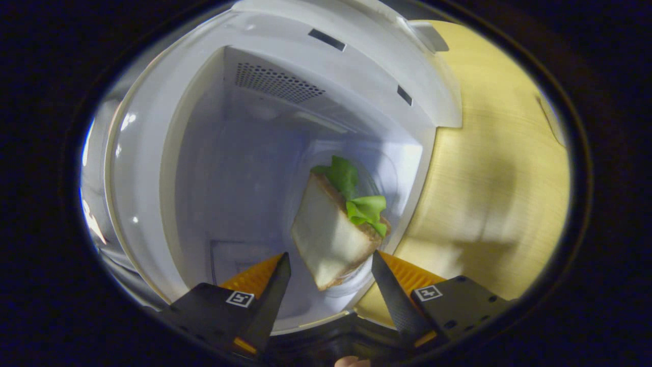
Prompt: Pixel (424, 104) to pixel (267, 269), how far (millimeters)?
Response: 207 millimetres

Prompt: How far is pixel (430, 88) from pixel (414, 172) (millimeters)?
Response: 94 millimetres

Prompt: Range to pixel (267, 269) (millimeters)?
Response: 99 millimetres

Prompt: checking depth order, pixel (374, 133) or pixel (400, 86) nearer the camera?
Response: pixel (400, 86)

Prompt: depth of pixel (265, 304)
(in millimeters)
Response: 60 millimetres

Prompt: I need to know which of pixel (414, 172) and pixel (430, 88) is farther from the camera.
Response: pixel (414, 172)

